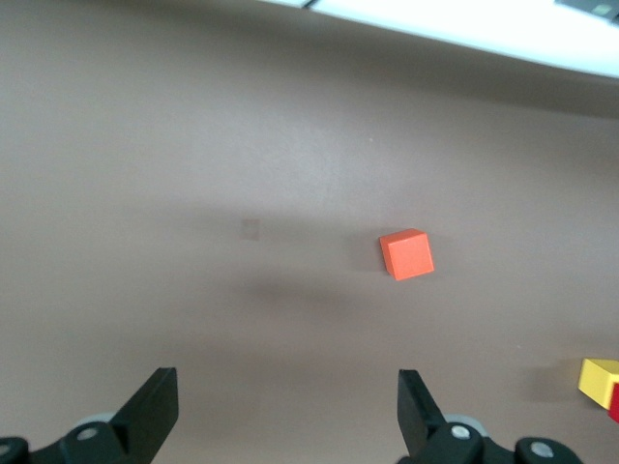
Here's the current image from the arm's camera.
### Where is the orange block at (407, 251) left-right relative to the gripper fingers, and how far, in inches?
4.9 inches right

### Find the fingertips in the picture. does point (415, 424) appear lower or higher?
lower

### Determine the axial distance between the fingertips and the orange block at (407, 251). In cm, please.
29.3 centimeters

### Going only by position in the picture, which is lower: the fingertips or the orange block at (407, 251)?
the fingertips

